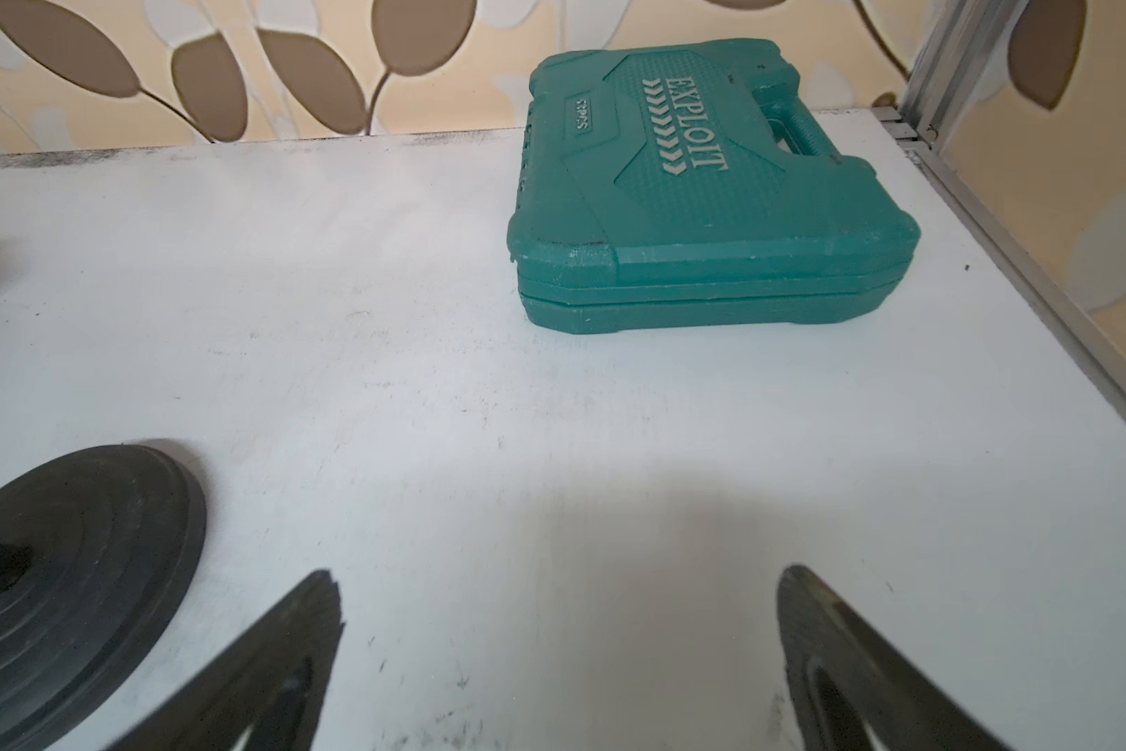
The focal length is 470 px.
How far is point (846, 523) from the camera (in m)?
0.182
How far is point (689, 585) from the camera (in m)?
0.173
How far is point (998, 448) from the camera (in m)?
0.196
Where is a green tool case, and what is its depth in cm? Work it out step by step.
Pixel: (703, 212)
Endpoints: (517, 192), (876, 177)
Size in pixels = sqrt((876 - 517)^2 + (192 - 177)^2) = 359 px
Real size: about 18.5 cm
Distance = focal length * real size / size in pixels = 470 * 18.5 / 359 = 24.2 cm
